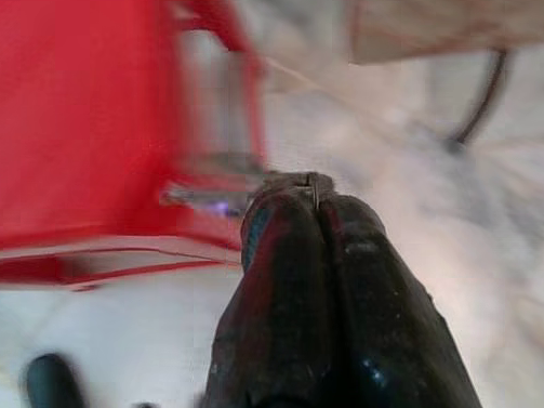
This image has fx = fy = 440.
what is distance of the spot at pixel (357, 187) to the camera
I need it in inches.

26.3 in from the camera.

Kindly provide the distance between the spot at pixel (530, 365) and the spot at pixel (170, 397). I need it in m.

0.533 m

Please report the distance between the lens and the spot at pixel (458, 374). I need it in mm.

Estimated at 60 mm.

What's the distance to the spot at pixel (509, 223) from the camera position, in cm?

66.5 cm.

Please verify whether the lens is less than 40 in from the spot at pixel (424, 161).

yes

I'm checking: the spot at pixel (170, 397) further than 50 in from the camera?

no

